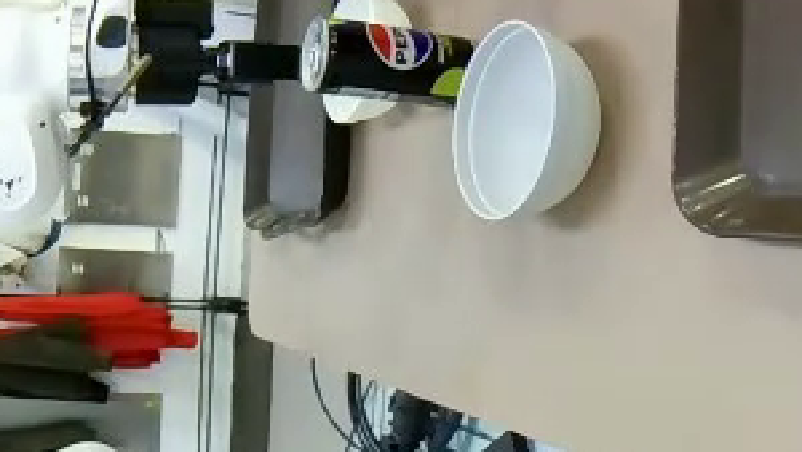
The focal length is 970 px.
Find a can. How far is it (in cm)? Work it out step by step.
Pixel: (356, 57)
Edge pixels: (382, 96), (390, 27)
Apparent size = sqrt((390 - 382)**2 + (96 - 27)**2) = 69 px
Physical size ~ 4.7 cm
Depth = focal length * physical size / apparent size = 970 * 4.7 / 69 = 66.1 cm
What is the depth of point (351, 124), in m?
0.87
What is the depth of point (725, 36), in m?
0.42
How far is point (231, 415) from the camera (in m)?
4.36
